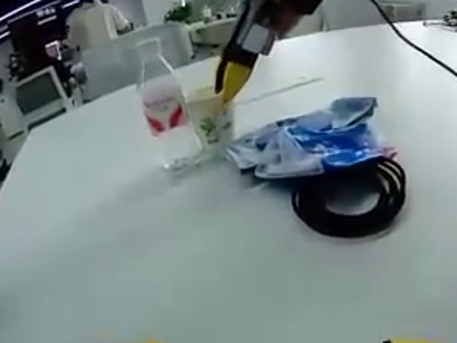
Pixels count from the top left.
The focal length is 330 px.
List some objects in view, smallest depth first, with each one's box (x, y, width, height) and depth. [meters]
1. coiled black cable: [292, 158, 114, 80], 0.318 m
2. blue plastic bag: [225, 97, 164, 82], 0.361 m
3. clear plastic bottle: [137, 39, 64, 131], 0.366 m
4. paper cup: [187, 87, 46, 61], 0.417 m
5. computer monitor: [15, 68, 54, 59], 2.017 m

